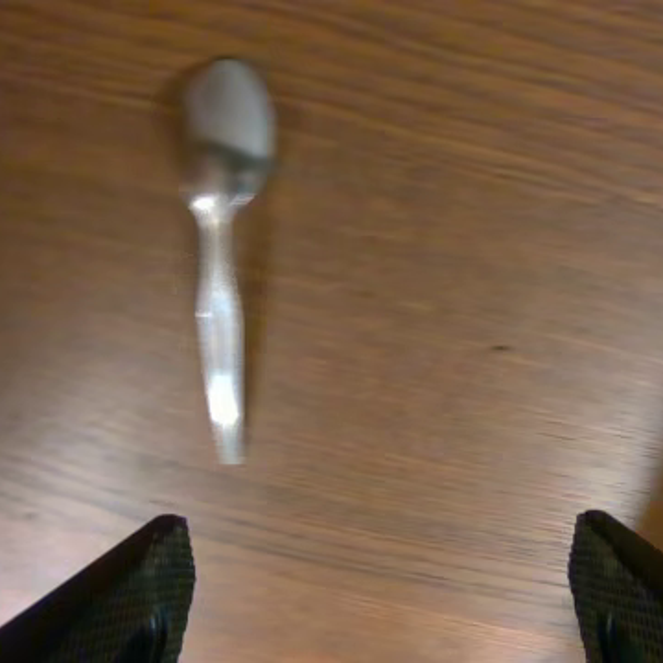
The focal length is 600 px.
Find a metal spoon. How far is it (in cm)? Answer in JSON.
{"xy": [227, 100], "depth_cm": 17.2}
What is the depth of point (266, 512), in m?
0.23
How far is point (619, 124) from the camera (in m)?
0.17
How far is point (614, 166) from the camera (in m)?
0.17
